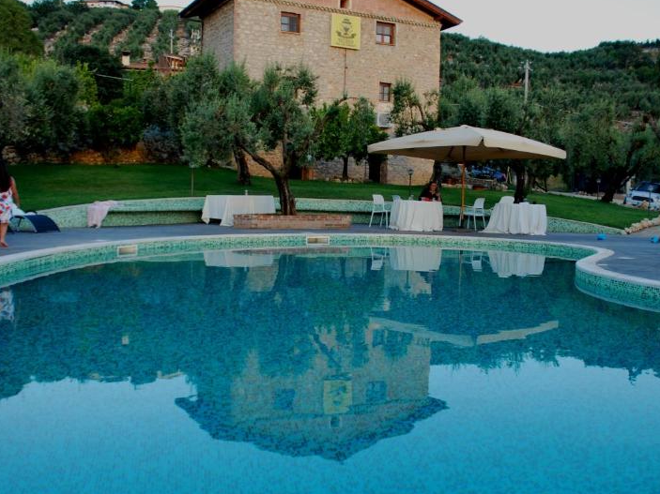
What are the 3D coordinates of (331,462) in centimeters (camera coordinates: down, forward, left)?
(103, 319, -1)

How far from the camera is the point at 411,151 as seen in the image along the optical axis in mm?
16907

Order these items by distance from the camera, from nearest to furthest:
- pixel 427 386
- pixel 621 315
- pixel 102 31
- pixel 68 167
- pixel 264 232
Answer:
1. pixel 427 386
2. pixel 621 315
3. pixel 264 232
4. pixel 68 167
5. pixel 102 31

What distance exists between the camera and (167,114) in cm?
2674

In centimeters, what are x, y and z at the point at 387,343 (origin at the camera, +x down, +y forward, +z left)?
(79, 553, -47)

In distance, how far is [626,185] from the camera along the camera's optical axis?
43599 mm

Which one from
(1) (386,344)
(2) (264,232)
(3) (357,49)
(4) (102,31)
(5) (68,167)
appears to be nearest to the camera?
(1) (386,344)

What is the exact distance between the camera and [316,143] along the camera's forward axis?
17476 mm

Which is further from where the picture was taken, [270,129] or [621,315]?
[270,129]

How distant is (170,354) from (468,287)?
15.2 feet

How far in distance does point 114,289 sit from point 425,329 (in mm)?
3895

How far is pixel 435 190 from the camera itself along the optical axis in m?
16.8

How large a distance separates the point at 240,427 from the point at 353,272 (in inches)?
245

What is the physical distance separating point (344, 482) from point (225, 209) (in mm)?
14000

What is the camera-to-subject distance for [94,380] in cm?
452

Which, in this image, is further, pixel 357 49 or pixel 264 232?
pixel 357 49

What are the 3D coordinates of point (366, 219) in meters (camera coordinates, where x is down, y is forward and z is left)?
(-0.75, 18.71, -1.02)

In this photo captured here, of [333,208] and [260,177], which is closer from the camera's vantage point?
[333,208]

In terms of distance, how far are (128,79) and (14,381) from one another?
4369 centimetres

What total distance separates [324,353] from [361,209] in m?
13.4

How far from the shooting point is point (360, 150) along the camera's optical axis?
2427cm

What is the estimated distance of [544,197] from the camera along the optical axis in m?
25.6

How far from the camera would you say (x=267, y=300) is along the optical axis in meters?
7.41
